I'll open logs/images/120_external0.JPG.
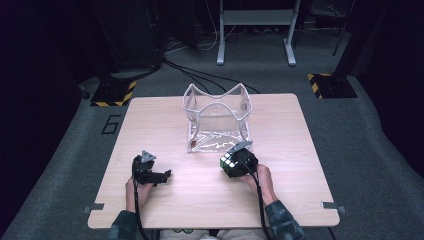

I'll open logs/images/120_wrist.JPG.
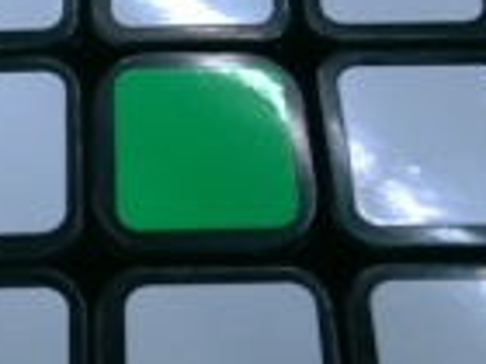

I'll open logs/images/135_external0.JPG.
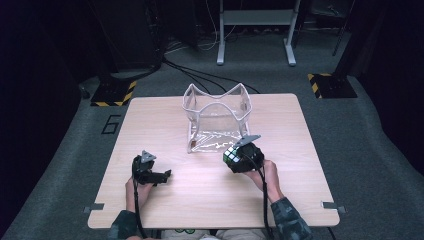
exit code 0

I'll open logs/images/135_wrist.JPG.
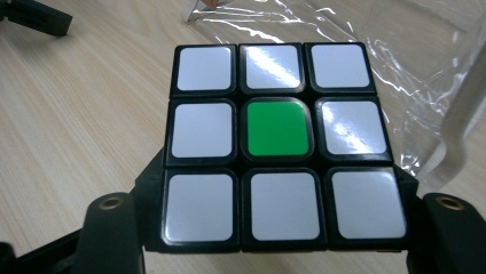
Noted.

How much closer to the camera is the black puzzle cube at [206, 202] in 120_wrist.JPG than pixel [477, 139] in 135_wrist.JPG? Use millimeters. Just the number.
119

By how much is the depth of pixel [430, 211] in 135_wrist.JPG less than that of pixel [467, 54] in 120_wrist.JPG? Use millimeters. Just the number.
21

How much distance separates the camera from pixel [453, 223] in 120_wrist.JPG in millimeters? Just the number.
77

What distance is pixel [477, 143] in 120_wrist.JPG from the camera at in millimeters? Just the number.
81

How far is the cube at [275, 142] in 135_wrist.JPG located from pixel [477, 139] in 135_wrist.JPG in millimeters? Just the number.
209

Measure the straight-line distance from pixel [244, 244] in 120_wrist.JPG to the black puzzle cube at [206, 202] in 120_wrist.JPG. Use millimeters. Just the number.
5

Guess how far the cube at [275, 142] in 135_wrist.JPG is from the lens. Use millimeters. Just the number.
72

